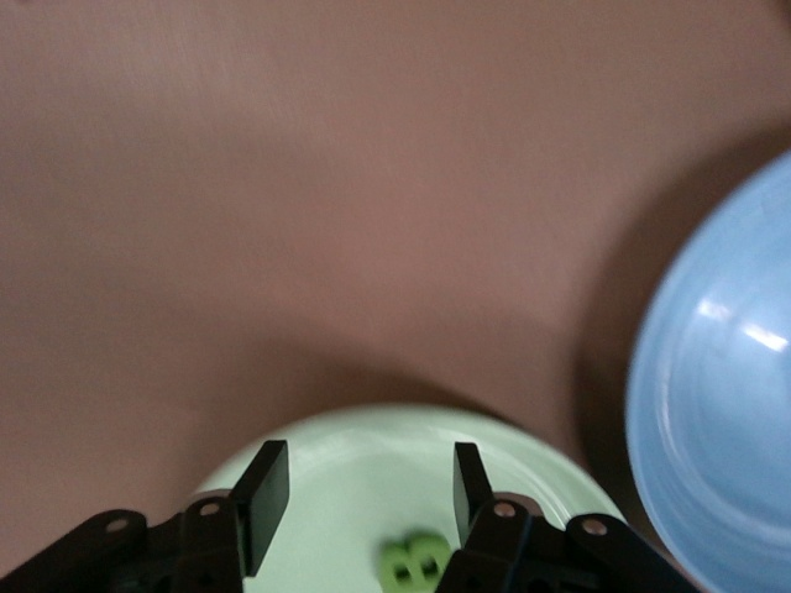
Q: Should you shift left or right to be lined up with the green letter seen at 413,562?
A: right
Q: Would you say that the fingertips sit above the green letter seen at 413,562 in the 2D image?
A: yes
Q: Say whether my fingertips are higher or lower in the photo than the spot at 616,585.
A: higher
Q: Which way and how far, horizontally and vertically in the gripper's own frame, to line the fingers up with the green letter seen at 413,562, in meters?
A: right by 0.016, then down by 0.047
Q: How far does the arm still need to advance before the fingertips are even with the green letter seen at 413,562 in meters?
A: 0.026
